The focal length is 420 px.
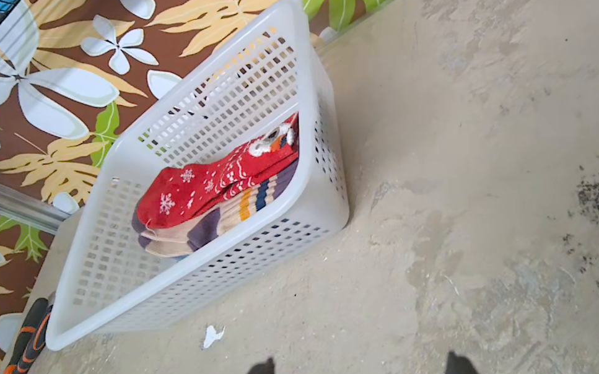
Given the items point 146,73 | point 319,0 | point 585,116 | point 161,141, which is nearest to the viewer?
point 585,116

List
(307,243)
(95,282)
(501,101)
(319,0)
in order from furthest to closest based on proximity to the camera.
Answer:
1. (319,0)
2. (95,282)
3. (307,243)
4. (501,101)

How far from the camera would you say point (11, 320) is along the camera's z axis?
90.1 cm

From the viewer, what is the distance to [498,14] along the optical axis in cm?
36.4

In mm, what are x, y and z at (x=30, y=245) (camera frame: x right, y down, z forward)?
(-548, 106, 965)

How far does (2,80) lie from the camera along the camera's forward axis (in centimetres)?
69.8

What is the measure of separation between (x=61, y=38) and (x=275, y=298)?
0.483m

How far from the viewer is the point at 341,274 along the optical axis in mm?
371

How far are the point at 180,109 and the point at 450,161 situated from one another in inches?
14.08

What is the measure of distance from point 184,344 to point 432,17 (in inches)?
16.75

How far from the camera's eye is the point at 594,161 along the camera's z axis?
0.841ft

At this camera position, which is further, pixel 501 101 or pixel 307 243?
pixel 307 243

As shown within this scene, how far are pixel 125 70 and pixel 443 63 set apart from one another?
0.498m

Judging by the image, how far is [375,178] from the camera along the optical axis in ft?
1.273

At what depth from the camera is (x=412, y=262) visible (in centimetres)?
32.6

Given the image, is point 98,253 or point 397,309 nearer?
point 397,309

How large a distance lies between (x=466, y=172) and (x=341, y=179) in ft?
0.381

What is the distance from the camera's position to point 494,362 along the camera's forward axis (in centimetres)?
25.7

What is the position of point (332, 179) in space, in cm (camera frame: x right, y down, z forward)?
(3.0, -0.7, 35.1)

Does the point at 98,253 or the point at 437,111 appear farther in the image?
the point at 98,253

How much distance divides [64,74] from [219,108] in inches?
11.78

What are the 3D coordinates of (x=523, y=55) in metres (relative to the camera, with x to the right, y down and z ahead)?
(0.193, -0.105, 0.327)

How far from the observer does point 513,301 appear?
26.1 cm
